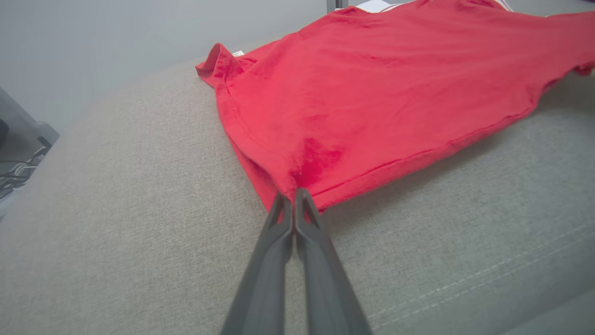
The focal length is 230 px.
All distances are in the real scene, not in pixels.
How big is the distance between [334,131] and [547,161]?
159 millimetres

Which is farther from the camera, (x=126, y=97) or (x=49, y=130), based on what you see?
(x=49, y=130)

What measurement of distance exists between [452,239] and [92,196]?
28.4cm

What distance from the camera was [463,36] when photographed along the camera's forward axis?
0.822ft

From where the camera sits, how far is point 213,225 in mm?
162

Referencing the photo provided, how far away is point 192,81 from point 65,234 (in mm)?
225

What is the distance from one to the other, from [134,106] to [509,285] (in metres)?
0.41

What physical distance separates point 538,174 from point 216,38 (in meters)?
0.72

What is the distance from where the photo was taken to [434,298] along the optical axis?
0.13 meters

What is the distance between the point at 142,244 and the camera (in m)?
0.16

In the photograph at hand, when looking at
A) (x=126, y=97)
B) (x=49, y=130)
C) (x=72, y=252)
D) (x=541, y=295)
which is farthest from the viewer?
(x=49, y=130)

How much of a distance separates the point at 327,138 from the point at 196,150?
12.0cm

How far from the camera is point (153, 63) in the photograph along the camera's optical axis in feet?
2.11

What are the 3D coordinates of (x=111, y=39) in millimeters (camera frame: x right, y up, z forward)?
(-482, 324, 576)

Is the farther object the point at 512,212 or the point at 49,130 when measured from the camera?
the point at 49,130

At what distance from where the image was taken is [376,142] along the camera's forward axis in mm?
166

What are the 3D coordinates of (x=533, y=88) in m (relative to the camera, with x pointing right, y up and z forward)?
(0.194, 0.062, 0.178)

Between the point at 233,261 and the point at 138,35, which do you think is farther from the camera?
the point at 138,35

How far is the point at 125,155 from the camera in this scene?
22.6 centimetres

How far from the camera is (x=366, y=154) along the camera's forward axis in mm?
158

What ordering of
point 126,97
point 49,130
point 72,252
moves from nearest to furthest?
point 72,252 < point 126,97 < point 49,130

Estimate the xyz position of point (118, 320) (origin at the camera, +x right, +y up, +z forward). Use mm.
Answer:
(-109, -97, 135)

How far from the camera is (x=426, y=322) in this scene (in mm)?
124
